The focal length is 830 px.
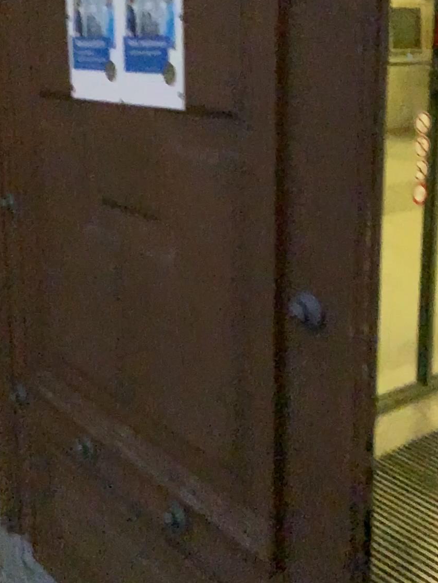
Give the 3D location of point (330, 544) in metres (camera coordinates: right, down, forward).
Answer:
(0.17, 0.39, 1.34)

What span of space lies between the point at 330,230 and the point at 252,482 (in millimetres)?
529

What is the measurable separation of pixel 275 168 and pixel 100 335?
74 cm

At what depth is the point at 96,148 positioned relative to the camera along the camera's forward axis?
1.73 m

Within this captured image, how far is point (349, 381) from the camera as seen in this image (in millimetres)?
1213

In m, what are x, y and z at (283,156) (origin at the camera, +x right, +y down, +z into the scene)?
(0.10, -0.21, 1.26)

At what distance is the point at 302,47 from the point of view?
1187mm

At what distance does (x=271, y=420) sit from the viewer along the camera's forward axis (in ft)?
4.67

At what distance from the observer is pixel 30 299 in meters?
2.12

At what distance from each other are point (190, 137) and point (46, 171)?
0.59 meters

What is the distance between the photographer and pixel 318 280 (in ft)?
4.09

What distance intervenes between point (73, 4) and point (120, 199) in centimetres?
43

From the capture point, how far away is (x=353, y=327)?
3.90ft

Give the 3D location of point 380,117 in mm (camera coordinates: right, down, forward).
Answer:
(221, -237, 1113)

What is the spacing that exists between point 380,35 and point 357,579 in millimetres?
820

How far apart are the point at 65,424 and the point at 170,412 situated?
1.61 ft

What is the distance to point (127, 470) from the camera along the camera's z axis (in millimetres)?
1859

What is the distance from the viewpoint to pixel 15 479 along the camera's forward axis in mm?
2388
